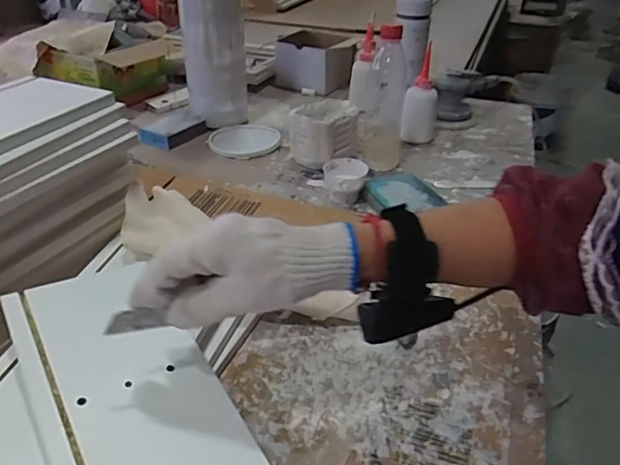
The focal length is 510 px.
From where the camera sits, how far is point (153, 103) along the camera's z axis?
3.360 feet

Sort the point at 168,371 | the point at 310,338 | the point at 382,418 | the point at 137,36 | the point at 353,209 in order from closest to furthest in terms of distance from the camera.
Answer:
the point at 168,371, the point at 382,418, the point at 310,338, the point at 353,209, the point at 137,36

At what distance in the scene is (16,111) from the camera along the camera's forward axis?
0.49 m

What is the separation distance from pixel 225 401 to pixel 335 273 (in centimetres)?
12.9

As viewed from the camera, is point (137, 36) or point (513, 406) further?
point (137, 36)

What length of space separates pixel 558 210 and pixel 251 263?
20.3 centimetres

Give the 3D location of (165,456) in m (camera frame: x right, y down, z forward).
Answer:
(-0.094, 0.146, 0.331)

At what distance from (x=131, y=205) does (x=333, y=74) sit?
2.376ft

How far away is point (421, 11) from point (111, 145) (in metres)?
0.62

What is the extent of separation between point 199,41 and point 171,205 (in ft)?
1.38

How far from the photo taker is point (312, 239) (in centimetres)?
34.4

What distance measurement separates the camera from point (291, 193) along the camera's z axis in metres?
0.77

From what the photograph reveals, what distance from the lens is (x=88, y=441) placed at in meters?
0.33

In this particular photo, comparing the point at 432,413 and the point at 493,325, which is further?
the point at 493,325

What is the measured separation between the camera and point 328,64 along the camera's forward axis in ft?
3.62

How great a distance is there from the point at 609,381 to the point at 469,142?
871 millimetres

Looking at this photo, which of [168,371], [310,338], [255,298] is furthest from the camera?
[310,338]

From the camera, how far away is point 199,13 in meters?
0.83

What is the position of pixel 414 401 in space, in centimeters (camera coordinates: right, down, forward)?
(9.2, 14.9, 44.8)

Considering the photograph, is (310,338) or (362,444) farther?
(310,338)

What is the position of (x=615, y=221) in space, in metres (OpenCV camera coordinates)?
(0.189, -0.007, 0.314)

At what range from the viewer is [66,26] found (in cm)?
102.5

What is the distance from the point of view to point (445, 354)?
19.42 inches
